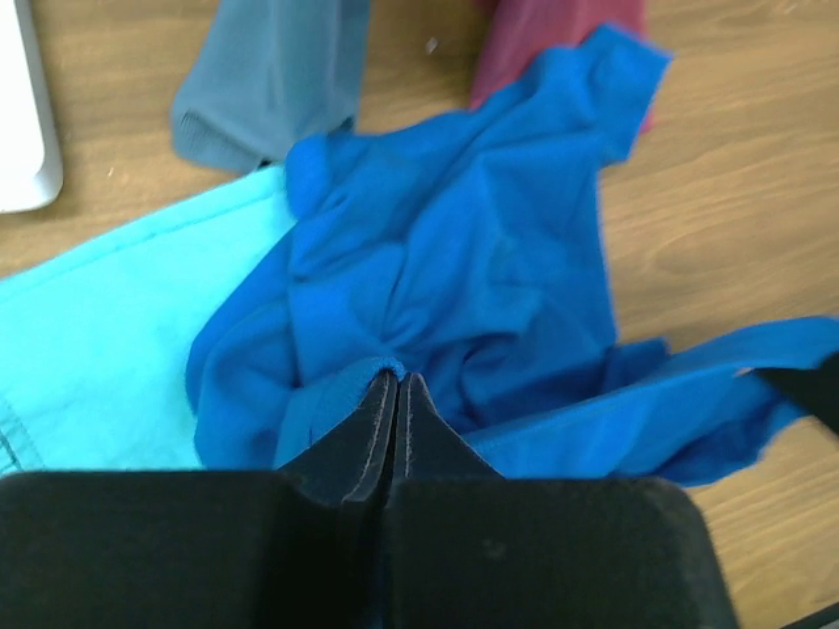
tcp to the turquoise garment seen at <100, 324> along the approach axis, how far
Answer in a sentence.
The remaining forward travel before the fingers are even with the turquoise garment seen at <100, 324> is 61mm.

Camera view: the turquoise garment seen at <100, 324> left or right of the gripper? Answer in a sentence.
In this image, the turquoise garment seen at <100, 324> sits on the gripper's left.

